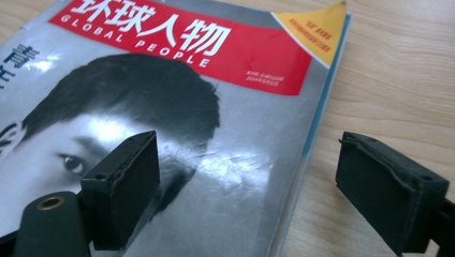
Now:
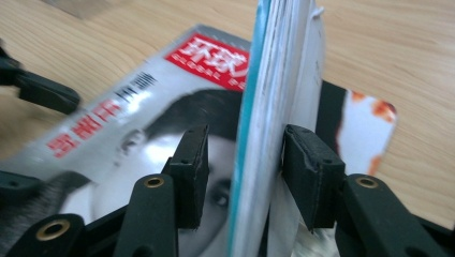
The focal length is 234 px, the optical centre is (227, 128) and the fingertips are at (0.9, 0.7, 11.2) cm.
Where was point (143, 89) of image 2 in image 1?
[20, 67]
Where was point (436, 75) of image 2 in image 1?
out of view
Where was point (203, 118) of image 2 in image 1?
[100, 94]
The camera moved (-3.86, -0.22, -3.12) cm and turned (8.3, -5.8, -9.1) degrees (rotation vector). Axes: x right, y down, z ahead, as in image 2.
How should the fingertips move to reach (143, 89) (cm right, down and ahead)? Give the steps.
In image 1: (20, 67)
Lens distortion: small
Corrected for the turn = (20, 67) rotated by (-8.3, 5.8, 9.1) degrees = (73, 79)
Parallax in x = 73 - 143 = -70 px
Pixels from centre = 73 - 227 = -154 px
Depth = (focal length * move right - pixels from centre * move ahead) / parallax = (234 * (-3.86) - (-154) * (-3.12)) / (-70) = (-903.24 - 480.48) / (-70) = -1383.72 / (-70) = 19.8 cm
Right of the camera = (x - centre x) * depth / focal length = (143 - 227) * 19.8 / 234 = -7.1 cm
Down from the camera = (y - centre y) * depth / focal length = (89 - 128) * 19.8 / 234 = -3.3 cm
From the fingertips = (right, down, depth) - fingertips = (-7.1, -3.3, 19.8) - (0.9, 0.7, 11.2) = (-8.0, -4.0, 8.6) cm
Would closing now pinch that exact spot? no
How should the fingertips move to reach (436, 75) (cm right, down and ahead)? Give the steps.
In image 1: out of view, so can't triangulate
Depth by eye ~ 19.9 cm
Right of the camera ~ 18.0 cm
Down from the camera ~ -4.5 cm
From the fingertips = (right, down, depth) - fingertips = (18.0, -4.5, 19.9) - (0.9, 0.7, 11.2) = (17.1, -5.2, 8.7) cm
Would closing now pinch that exact spot? no
